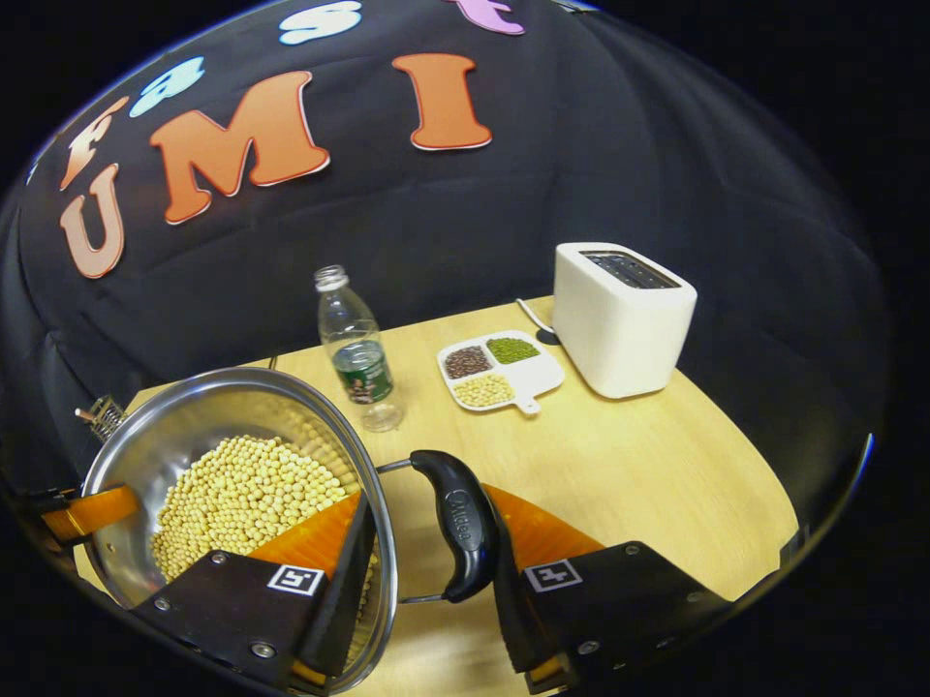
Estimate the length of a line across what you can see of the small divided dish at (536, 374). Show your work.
Actual size ≈ 16.8 cm
Edges: (440, 372), (563, 372)
Size in the image = 563 − 440 = 123 px
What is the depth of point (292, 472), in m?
0.186
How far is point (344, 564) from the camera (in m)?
0.075
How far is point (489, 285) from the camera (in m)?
0.625
